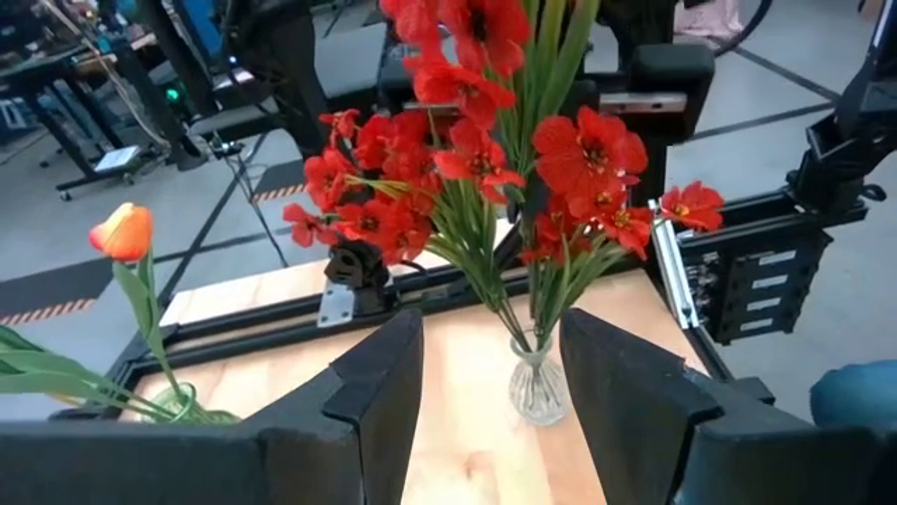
<question>Side offset from my fingertips to the red bloom @ (690, 208)?
[a] right by 12.8 centimeters
[b] left by 12.8 centimeters</question>
<answer>a</answer>
<question>Would the gripper still be short of the red bloom @ (690, 208) after advancing 30 centimeters in the direction it points?
[a] No
[b] Yes</question>
<answer>a</answer>
<question>Give me the range from the camera to the orange tulip @ (122, 236).
[a] 70.5 centimeters
[b] 32.5 centimeters
[c] 15.0 centimeters
[d] 153.0 centimeters</question>
<answer>b</answer>
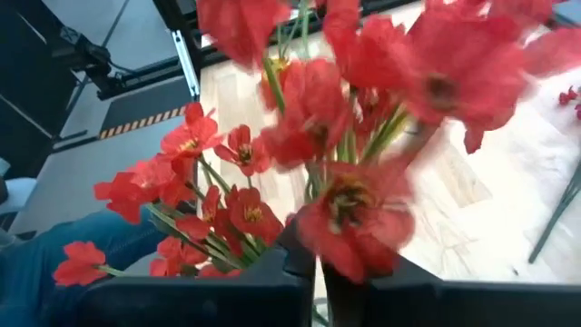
<question>Side offset from my fingertips to the red bloom @ (239, 22)?
[a] left by 2.4 centimeters
[b] right by 2.4 centimeters</question>
<answer>a</answer>
<question>Give me the range from the camera to the red bloom @ (239, 22).
[a] 7.4 centimeters
[b] 4.4 centimeters</question>
<answer>a</answer>
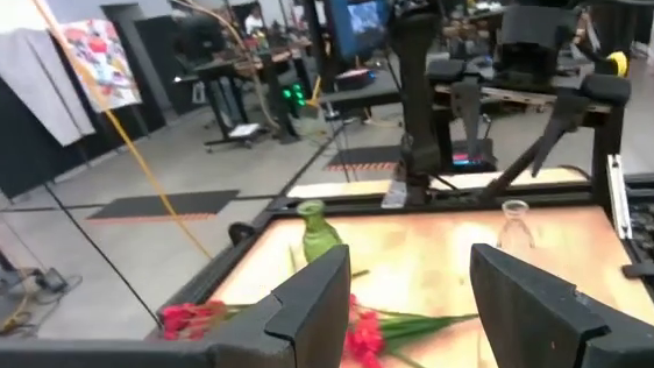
<question>Give me the range from the camera to the green stem @ (396, 354).
[a] 26.9 centimeters
[b] 51.5 centimeters</question>
<answer>b</answer>
